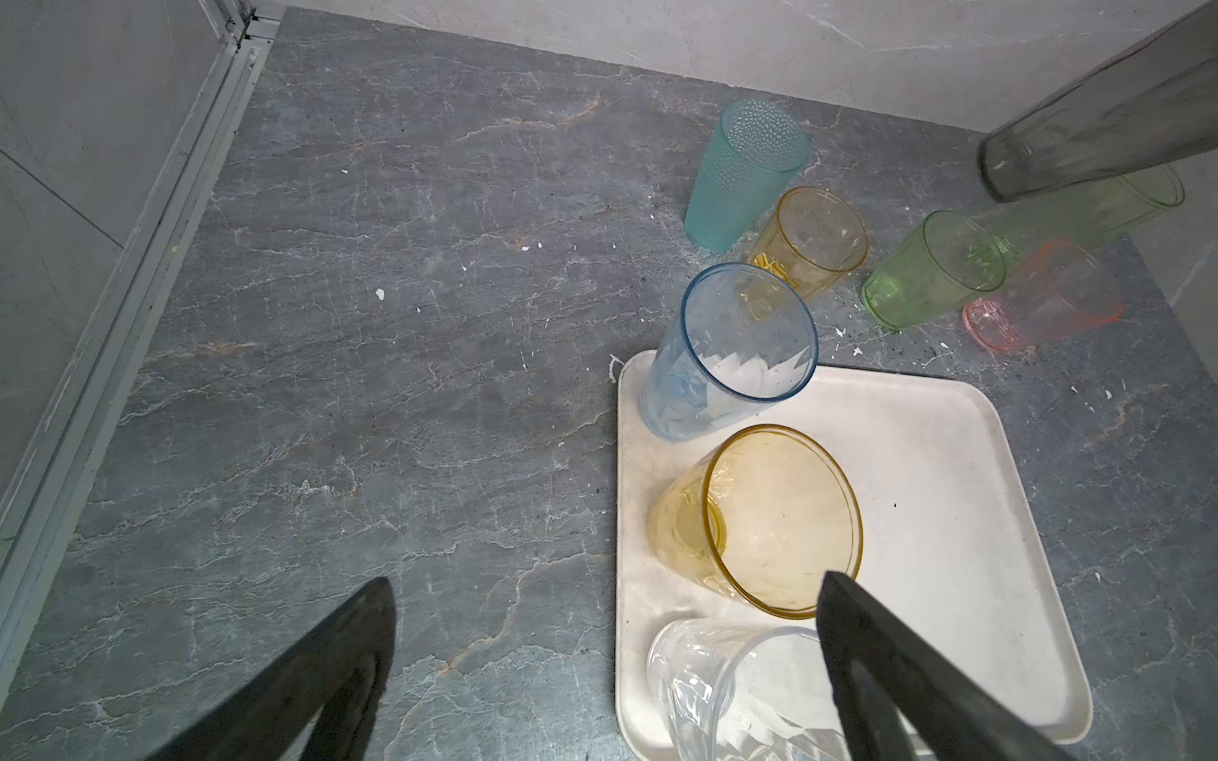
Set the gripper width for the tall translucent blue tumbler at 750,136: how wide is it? around 72mm
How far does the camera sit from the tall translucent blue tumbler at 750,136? around 371mm
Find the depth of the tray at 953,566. around 362mm
